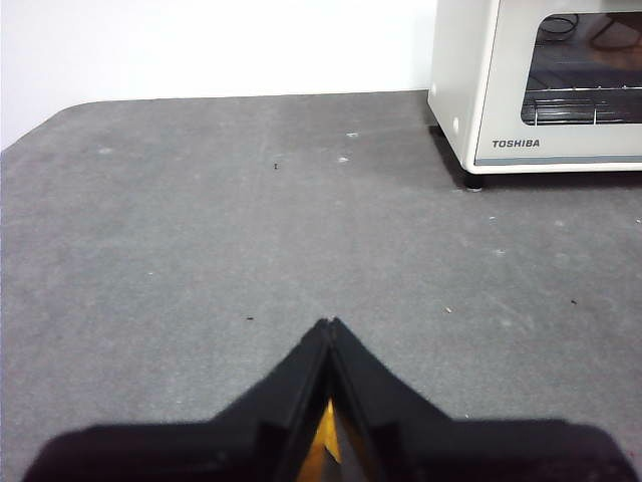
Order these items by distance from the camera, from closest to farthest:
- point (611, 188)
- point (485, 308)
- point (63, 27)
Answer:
1. point (485, 308)
2. point (611, 188)
3. point (63, 27)

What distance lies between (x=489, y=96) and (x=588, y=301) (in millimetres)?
182

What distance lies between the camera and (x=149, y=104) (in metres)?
0.715

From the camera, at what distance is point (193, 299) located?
326mm

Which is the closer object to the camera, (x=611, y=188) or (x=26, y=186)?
(x=611, y=188)

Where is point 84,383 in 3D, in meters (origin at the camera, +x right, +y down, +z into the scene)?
(-0.142, 0.083, 0.267)

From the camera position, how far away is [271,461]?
0.063 m

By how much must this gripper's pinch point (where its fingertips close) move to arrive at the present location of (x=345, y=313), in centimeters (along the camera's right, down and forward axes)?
(1.1, 2.0, 18.7)

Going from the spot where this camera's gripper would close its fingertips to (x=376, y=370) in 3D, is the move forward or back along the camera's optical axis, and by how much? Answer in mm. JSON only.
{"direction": "back", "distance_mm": 25}

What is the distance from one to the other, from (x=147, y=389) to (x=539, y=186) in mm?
389

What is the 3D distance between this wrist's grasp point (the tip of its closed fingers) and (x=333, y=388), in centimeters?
1.4

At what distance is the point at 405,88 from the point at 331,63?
127 mm

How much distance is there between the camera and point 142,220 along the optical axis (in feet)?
1.378

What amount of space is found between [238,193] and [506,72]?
266 mm

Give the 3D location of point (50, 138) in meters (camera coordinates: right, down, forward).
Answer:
(-0.367, -0.137, 0.605)

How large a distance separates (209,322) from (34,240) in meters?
0.202

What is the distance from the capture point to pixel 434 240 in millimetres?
378

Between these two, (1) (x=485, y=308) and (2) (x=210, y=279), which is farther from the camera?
(2) (x=210, y=279)

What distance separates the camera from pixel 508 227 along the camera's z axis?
392 mm

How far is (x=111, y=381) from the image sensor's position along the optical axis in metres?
0.268

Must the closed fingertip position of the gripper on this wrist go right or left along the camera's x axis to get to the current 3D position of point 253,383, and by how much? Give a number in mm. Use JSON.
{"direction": "left", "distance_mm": 45}

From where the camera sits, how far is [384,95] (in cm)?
71.7

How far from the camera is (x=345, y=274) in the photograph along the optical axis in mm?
345

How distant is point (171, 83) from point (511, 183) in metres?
0.544

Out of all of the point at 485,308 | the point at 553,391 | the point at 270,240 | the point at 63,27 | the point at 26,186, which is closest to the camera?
the point at 553,391

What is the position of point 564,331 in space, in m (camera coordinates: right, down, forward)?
(0.149, 0.057, 0.290)

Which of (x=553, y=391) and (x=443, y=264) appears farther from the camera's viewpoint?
(x=443, y=264)
